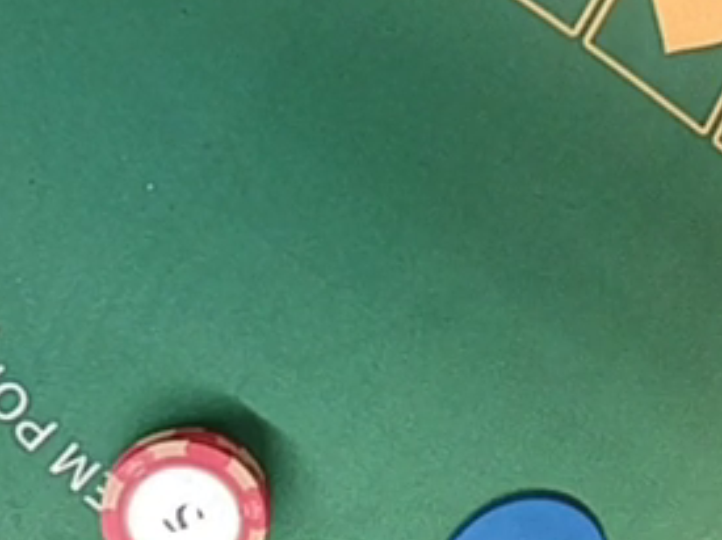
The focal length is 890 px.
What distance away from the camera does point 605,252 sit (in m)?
0.228

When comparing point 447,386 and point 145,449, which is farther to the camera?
point 447,386

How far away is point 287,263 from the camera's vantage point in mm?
220

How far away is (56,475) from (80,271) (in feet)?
0.178

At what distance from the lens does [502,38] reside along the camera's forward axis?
22.2cm

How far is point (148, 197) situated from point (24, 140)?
0.115 ft

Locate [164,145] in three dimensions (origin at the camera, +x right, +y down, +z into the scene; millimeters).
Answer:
(-49, -31, 215)

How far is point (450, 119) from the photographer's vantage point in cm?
22.2

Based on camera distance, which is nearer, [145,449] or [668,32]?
[145,449]

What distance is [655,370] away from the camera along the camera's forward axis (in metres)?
0.232

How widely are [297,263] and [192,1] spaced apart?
71mm

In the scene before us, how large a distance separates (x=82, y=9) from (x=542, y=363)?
14.9cm

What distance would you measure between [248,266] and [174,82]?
49mm

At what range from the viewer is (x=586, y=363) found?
0.230m

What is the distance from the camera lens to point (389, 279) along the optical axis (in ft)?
0.731

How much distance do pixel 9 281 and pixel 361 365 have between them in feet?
0.299

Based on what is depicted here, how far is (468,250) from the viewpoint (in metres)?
0.224

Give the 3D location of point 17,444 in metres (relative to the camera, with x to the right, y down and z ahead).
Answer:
(-0.087, 0.047, 0.216)

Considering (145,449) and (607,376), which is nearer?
(145,449)

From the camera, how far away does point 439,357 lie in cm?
22.5

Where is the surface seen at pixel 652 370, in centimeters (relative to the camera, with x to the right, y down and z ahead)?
(7.9, 2.8, 23.2)
